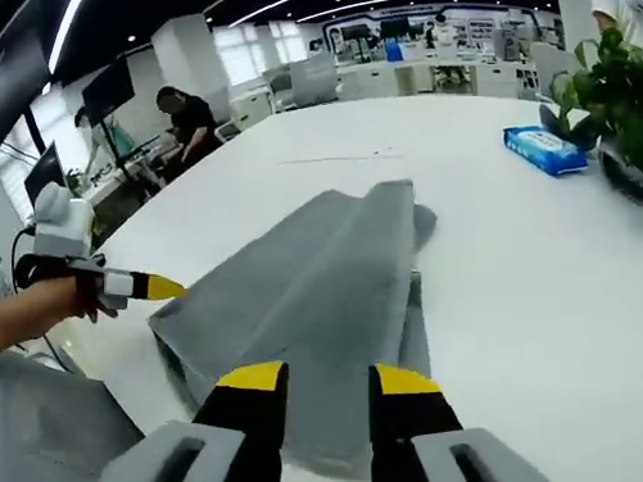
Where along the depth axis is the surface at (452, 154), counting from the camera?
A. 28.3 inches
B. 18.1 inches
B
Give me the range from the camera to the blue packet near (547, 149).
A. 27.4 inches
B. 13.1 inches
B
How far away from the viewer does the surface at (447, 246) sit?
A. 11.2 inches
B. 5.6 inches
A
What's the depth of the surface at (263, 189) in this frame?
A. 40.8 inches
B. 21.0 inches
B
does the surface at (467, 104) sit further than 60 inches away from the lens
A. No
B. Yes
A
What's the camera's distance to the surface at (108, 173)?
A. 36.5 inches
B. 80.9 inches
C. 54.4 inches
B
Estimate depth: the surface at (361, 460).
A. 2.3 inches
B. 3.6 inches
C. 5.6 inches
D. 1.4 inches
C
